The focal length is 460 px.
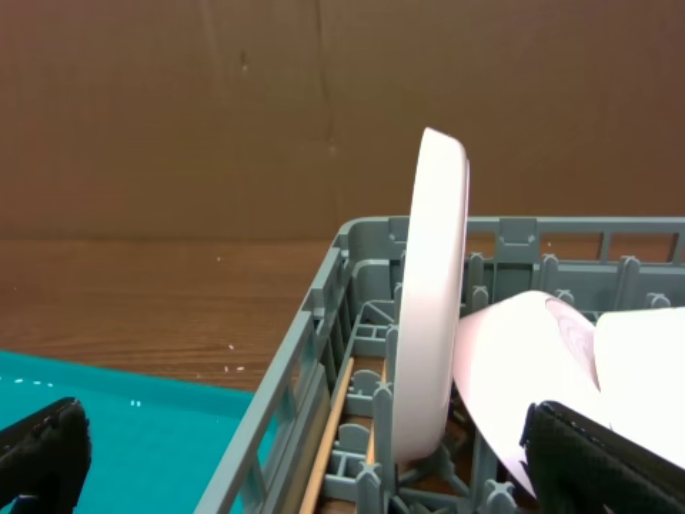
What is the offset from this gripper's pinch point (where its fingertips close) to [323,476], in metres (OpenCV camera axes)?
(-0.004, 0.097, 0.183)

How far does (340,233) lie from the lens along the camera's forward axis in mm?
405

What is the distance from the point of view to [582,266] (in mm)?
404

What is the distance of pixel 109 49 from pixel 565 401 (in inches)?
25.84

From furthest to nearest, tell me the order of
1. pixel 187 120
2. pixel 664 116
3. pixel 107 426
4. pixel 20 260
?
pixel 20 260 → pixel 187 120 → pixel 664 116 → pixel 107 426

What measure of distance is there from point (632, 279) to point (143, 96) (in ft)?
1.98

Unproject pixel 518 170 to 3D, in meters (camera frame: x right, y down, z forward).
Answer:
(0.209, -0.103, 0.569)

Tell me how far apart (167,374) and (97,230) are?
16.98 inches

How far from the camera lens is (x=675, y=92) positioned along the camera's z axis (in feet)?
1.67

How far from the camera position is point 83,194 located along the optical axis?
0.70 meters

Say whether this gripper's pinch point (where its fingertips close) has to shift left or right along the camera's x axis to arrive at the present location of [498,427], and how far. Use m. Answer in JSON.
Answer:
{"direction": "right", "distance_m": 0.076}

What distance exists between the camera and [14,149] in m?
0.69

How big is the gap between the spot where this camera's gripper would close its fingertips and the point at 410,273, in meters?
0.10

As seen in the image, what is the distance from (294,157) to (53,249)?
42.6 centimetres

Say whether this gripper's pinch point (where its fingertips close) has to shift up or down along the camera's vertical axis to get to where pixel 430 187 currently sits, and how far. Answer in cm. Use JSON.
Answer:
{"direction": "up", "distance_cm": 6.3}

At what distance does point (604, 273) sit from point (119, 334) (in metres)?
0.46

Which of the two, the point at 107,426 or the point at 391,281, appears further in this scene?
the point at 391,281

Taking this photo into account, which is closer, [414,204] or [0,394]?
[414,204]

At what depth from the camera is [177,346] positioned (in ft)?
1.45

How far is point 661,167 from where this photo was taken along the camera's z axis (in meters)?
0.54

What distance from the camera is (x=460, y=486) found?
27.3 cm

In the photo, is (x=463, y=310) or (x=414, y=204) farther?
(x=463, y=310)

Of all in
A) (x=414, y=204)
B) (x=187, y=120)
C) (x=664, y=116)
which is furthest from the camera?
(x=187, y=120)

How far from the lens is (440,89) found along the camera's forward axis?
21.42 inches

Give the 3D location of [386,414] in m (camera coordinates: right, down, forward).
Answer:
(0.022, 0.081, 0.240)

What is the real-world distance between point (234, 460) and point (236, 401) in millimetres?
164

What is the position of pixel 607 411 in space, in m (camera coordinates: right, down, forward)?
(0.108, 0.063, 0.197)
